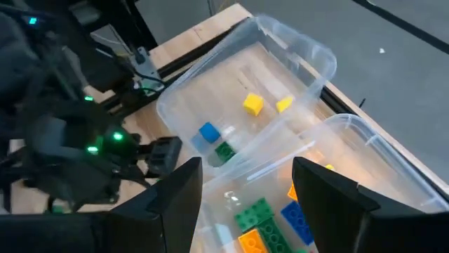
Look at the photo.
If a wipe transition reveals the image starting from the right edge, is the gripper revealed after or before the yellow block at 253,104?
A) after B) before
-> A) after
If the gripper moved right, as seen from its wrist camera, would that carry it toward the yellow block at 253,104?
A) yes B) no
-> A) yes
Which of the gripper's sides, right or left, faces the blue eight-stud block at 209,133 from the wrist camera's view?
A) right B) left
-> B) left
